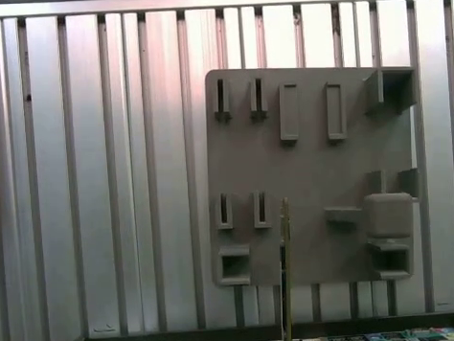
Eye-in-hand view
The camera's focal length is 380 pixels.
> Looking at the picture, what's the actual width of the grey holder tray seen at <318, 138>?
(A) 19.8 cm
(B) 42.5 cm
A
